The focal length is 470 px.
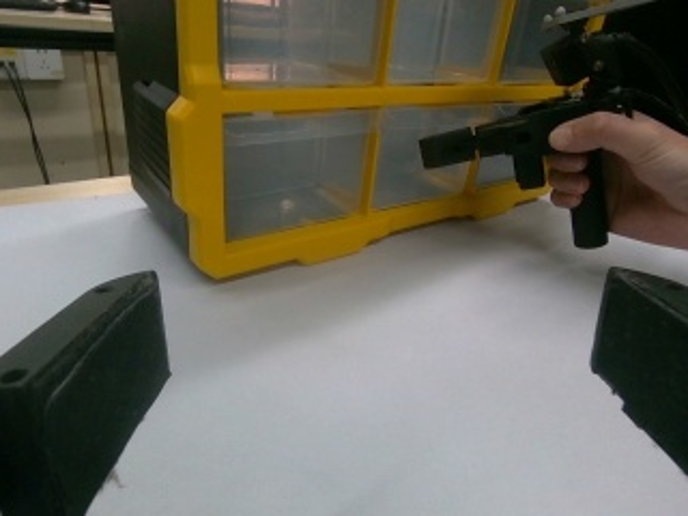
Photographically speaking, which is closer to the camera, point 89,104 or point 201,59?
point 201,59

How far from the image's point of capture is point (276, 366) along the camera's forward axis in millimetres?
241

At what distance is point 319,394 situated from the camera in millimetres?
227

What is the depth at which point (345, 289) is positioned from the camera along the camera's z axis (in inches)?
12.37

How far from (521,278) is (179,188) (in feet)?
0.82

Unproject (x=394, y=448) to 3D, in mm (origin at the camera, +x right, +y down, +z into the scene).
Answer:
(22, 83, 204)

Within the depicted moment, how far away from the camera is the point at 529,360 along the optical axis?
268mm

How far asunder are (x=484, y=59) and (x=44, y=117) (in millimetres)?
1443

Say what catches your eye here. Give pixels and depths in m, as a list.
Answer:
- wall plate (29,61): 1.271 m

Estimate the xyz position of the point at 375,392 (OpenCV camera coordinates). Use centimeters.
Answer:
(1.5, 6.7, 23.3)

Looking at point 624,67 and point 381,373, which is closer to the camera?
point 381,373

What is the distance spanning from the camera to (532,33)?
0.40 metres

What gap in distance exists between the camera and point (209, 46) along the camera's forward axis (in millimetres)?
232

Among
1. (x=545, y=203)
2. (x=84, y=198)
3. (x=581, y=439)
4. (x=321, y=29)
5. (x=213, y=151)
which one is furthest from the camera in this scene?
(x=545, y=203)

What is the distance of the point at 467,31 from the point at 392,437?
0.29m

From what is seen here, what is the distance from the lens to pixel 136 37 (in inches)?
11.70

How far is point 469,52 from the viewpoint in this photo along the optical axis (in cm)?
35.7

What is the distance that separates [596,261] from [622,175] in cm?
8.3
